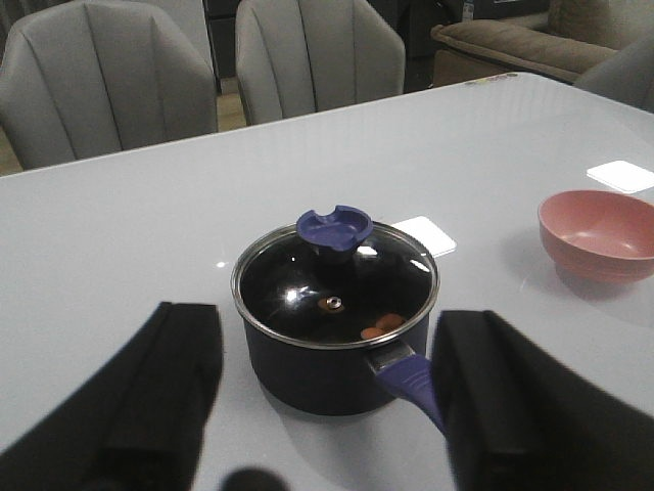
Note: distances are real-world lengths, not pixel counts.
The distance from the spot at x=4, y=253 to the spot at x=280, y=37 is 93 cm.
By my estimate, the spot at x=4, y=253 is 62 cm from the camera.
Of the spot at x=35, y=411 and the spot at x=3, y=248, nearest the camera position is the spot at x=35, y=411.
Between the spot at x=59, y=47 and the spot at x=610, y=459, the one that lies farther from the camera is the spot at x=59, y=47.
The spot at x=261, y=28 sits 129 cm from the camera.
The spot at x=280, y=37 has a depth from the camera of 133 cm.
